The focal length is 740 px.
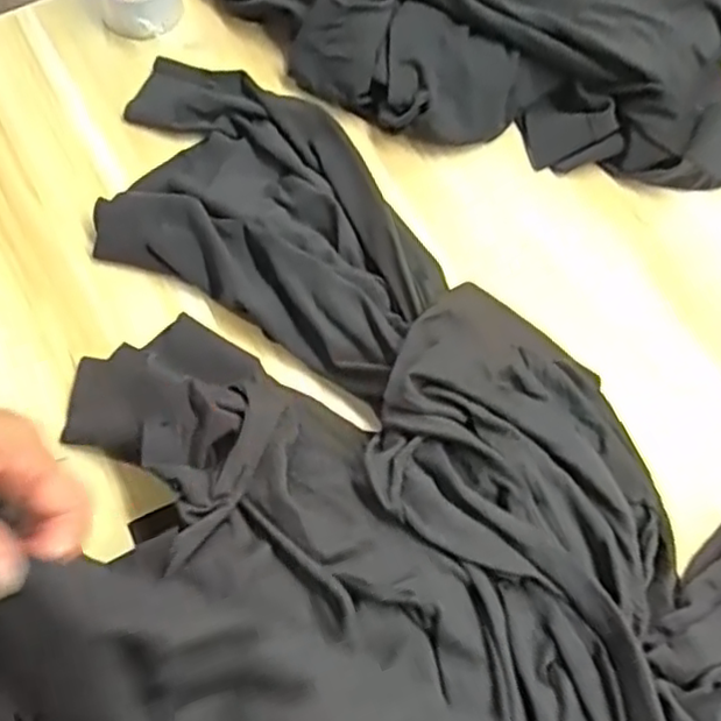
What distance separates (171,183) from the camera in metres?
0.628

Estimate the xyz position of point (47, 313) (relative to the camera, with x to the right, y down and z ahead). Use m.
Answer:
(-0.286, -0.042, 0.648)

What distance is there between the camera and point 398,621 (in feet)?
1.485

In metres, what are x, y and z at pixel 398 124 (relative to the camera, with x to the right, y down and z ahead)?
(0.030, -0.210, 0.690)

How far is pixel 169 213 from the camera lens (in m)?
0.590

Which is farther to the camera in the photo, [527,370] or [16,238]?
[16,238]

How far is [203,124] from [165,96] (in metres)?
0.044

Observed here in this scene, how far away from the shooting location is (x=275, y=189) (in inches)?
25.67

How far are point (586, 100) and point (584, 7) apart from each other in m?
0.074

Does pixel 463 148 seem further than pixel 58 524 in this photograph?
Yes

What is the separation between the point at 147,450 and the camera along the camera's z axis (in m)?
0.506

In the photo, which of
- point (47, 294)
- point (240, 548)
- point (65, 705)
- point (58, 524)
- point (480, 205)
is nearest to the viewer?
point (58, 524)

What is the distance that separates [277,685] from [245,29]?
643 mm

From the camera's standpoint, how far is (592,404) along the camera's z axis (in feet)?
1.918

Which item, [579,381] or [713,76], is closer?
[579,381]

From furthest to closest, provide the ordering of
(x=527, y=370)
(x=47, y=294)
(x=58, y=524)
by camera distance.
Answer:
(x=47, y=294)
(x=527, y=370)
(x=58, y=524)

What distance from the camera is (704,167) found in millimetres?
694

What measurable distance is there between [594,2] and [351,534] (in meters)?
0.490

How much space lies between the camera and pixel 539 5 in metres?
0.691

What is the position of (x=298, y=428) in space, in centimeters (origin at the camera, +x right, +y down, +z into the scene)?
(-4.7, 5.1, 54.7)

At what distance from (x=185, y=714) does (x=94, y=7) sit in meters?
0.642

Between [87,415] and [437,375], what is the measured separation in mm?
265

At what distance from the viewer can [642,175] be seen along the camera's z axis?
2.310ft
